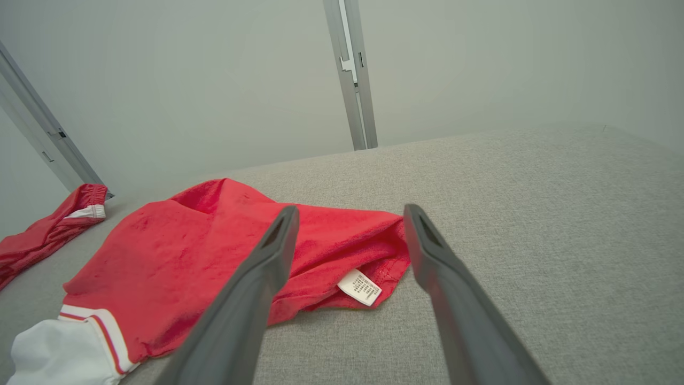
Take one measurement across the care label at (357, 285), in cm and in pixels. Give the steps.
Physical span ≈ 3.0 cm
Endpoints: (345, 276), (375, 300)
Apparent span = sqrt((375 - 345)^2 + (300 - 276)^2) = 38 px
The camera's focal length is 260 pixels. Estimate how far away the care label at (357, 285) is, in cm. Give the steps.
Depth = focal length * physical span / apparent span = 260 * 3.0 / 38 = 20.5 cm
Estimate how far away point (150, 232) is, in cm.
28.9
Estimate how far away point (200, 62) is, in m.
0.717
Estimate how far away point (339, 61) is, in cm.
68.5
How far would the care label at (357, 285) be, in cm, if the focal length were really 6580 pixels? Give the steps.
Depth = focal length * physical span / apparent span = 6580 * 3.0 / 38 = 519.5 cm
